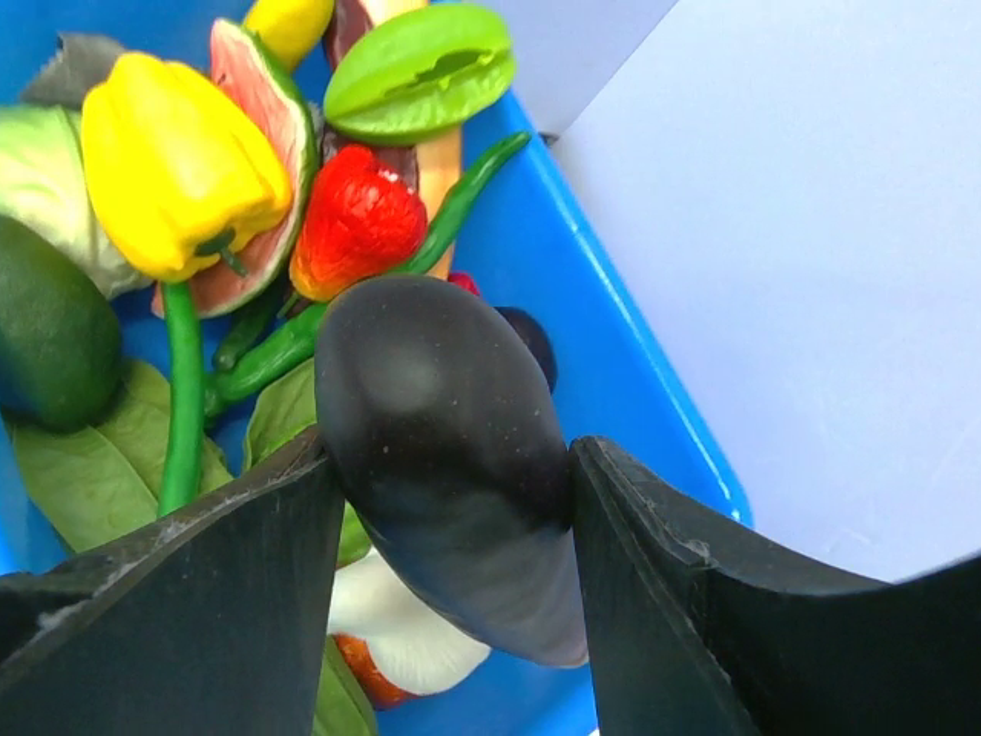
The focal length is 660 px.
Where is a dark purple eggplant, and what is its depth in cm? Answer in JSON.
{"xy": [434, 410], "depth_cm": 10.6}
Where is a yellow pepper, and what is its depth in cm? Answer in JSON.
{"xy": [187, 177], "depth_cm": 26.0}
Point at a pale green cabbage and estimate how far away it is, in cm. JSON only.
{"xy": [6, 172], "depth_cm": 27.5}
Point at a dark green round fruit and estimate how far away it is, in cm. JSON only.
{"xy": [32, 321], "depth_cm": 25.4}
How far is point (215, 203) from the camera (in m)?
0.263
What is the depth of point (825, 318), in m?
0.373
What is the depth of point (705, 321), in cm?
43.9
